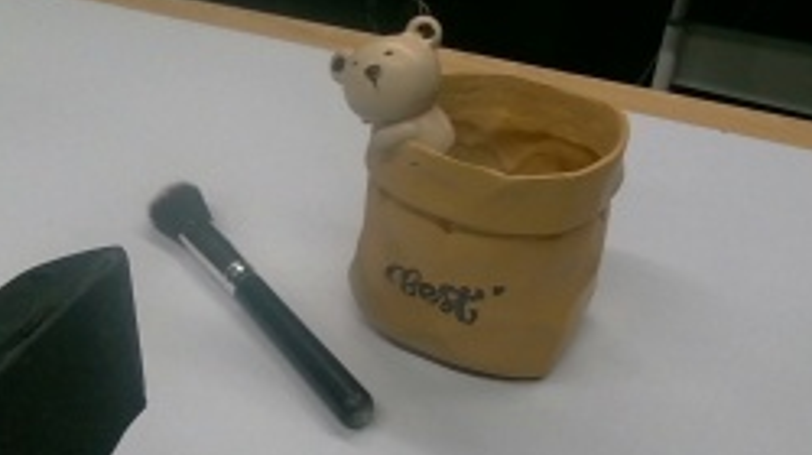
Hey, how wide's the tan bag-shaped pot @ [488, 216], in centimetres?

7.1 cm

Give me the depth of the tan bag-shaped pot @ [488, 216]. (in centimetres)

19.2 cm

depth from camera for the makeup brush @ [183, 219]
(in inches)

11.1 in

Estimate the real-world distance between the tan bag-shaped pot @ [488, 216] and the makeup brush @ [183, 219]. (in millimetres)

144 mm

